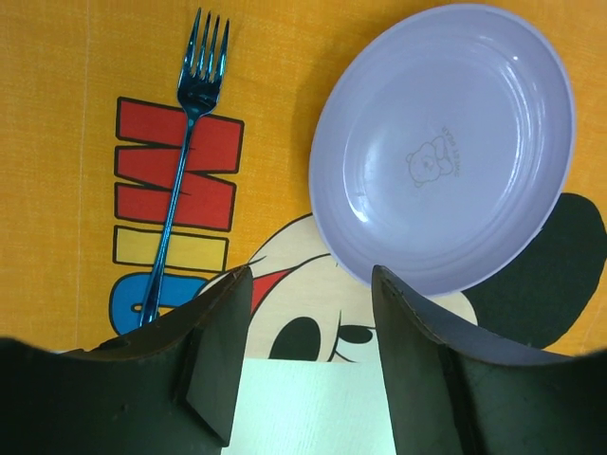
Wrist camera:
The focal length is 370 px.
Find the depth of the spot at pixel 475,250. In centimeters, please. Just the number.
29.8

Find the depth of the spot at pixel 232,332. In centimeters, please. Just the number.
11.5

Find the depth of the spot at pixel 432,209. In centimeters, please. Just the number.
28.4

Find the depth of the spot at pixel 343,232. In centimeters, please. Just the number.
26.5

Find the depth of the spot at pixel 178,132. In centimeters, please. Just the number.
22.7

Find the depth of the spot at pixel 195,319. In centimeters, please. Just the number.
9.1

